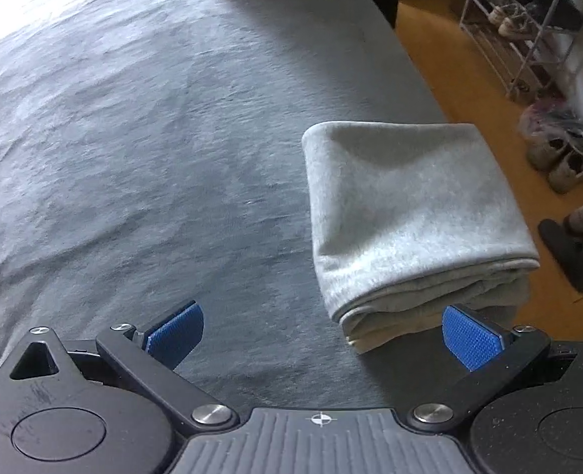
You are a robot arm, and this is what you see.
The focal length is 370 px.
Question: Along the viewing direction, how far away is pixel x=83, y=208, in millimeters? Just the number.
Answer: 466

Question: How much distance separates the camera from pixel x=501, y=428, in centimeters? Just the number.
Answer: 5.4

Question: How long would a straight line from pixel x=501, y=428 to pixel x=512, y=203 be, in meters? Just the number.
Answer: 0.399

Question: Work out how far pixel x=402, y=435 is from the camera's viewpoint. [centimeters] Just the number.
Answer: 5.8

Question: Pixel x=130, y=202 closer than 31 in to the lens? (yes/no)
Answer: yes

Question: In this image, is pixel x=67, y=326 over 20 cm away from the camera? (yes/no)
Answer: yes

